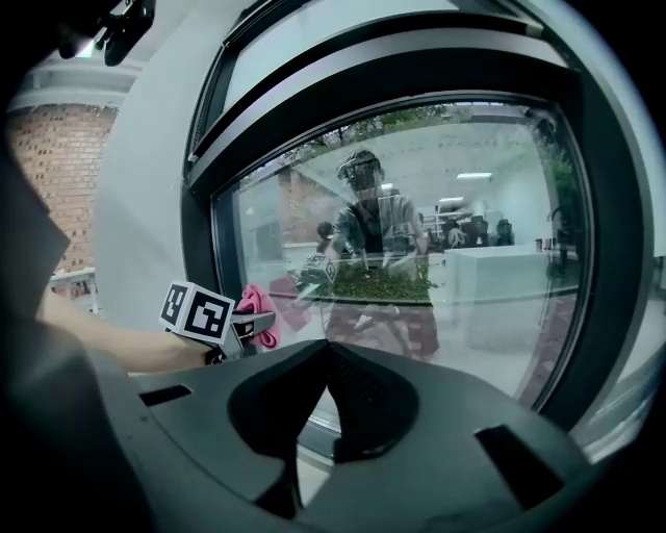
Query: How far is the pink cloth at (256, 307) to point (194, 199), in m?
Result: 0.411 m
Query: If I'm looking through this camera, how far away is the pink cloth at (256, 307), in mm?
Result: 286 mm
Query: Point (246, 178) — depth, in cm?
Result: 36.9 cm
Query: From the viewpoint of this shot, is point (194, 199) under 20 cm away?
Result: No
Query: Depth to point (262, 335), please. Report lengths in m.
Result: 0.272 m
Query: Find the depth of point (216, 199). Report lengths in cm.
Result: 43.4 cm
